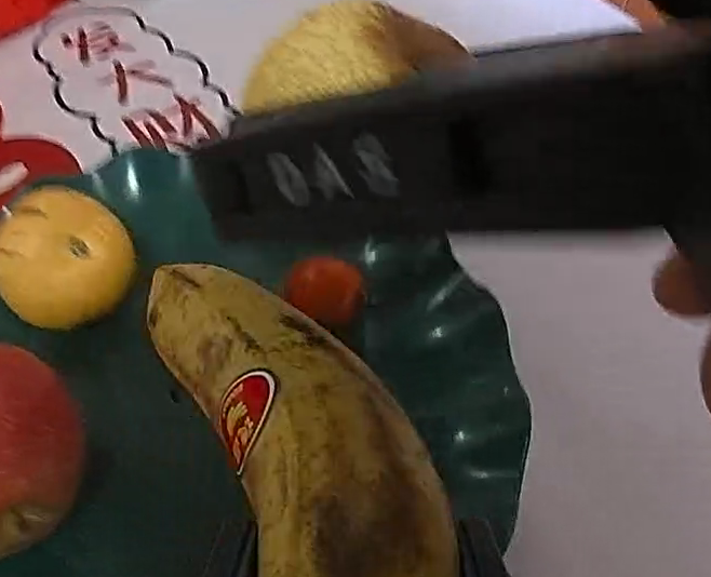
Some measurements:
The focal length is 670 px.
For this image, determine the depth of the pear located at (338, 53). Measure in cm. Roughly 15.1 centimetres
Need depth of the small red fruit located at (327, 285) from the camera. Measure in cm. Roughly 24.5 centimetres
How much further from the lens than point (380, 546) is point (604, 553)? Measure in cm. Roughly 12.6 centimetres
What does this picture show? A browning banana and several other fruits are on and around a wavy-edged dark green plate, with a black device crossing the view above them.
Is the spotted banana located at (317, 460) nearer than 20 centimetres to the camera or not? True or false? True
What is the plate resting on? A white surface with red designs and writing
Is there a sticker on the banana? Yes, there is.
